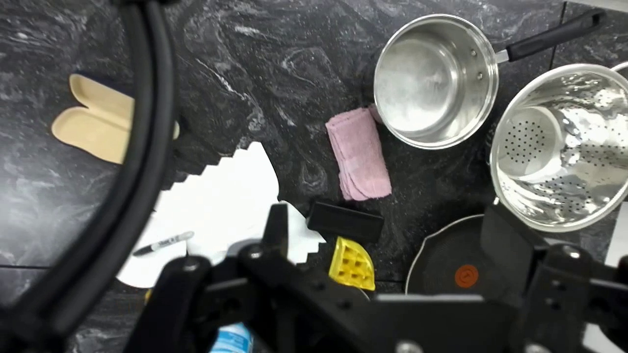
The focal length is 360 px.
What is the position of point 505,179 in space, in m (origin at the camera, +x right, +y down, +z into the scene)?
(0.313, 0.003, 0.599)

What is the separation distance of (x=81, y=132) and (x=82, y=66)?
0.093 m

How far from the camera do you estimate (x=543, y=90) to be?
539 millimetres

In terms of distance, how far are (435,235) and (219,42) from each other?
46.1 cm

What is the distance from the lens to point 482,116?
500mm

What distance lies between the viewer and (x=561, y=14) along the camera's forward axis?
1.946 ft

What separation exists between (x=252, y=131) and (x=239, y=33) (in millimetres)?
145

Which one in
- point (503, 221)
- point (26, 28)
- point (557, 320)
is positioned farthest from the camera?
point (26, 28)

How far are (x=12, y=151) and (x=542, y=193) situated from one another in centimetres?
80.8

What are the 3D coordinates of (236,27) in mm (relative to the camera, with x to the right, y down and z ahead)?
(-118, -220, 527)

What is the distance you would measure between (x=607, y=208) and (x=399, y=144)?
1.048ft

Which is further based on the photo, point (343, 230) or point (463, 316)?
point (343, 230)

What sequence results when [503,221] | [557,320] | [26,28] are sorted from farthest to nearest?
1. [26,28]
2. [503,221]
3. [557,320]

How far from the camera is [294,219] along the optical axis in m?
0.607

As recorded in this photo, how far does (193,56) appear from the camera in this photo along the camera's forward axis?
1.731ft

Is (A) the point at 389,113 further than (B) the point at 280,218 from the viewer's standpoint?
Yes

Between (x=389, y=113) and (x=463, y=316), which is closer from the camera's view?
(x=463, y=316)

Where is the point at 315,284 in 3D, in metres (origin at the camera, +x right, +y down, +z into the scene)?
(0.000, 0.028, 0.093)

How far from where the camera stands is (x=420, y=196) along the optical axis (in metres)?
0.630

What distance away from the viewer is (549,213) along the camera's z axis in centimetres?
56.1

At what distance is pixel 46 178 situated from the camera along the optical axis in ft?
1.768

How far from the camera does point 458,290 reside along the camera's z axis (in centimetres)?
67.8

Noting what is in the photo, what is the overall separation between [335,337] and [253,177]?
0.515 metres
